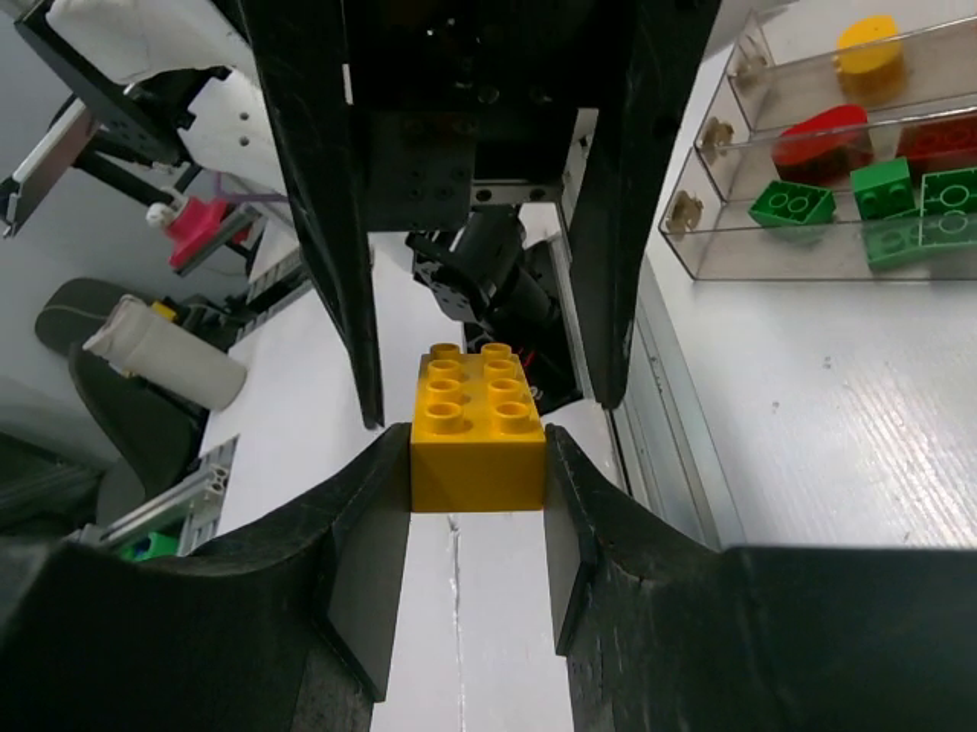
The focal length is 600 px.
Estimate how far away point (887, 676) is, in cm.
3.0
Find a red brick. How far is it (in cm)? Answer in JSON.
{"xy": [944, 141], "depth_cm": 37.9}
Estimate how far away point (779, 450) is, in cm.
36.4
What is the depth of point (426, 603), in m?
0.467
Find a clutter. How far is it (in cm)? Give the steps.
Pixel: (138, 351)
Endpoints: (107, 322), (236, 395)
Apparent size = √((236 − 107)² + (395 − 322)²) = 148 px
True size ≈ 18.8 cm
Distance from the camera = focal length × true size / apparent size = 600 × 18.8 / 148 = 76.2 cm
